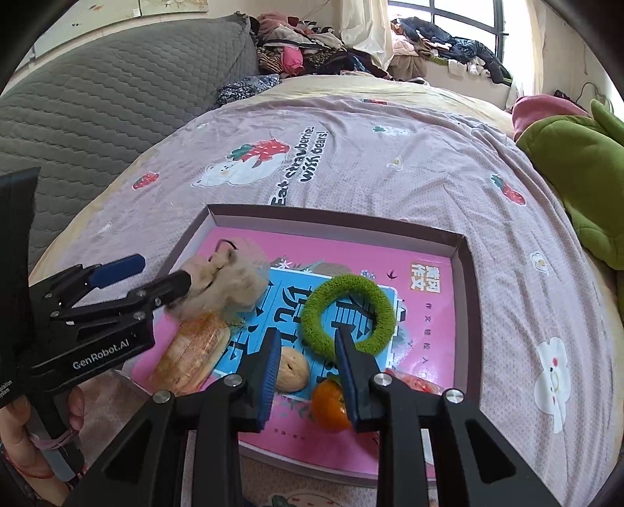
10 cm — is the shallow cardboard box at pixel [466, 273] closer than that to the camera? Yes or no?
no
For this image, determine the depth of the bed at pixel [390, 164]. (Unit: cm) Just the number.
33.4
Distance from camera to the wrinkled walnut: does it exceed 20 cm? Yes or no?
no
